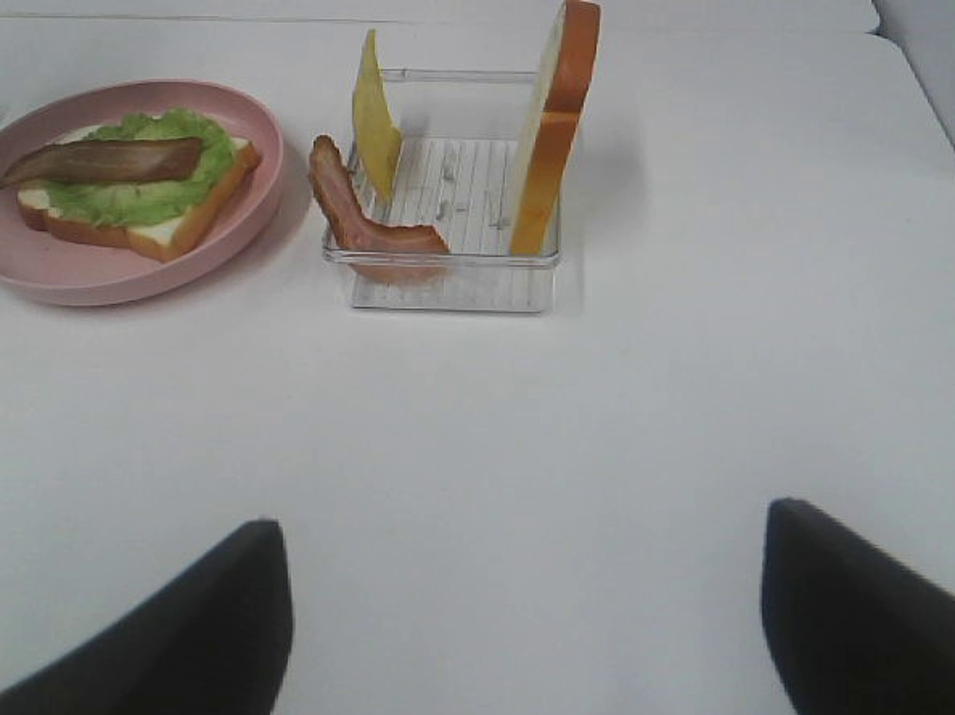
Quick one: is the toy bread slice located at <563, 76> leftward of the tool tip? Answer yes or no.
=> no
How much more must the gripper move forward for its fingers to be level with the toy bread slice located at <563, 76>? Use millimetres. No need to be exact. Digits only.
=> 332
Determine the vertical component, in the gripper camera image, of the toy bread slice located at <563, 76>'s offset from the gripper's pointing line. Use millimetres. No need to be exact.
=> up by 59
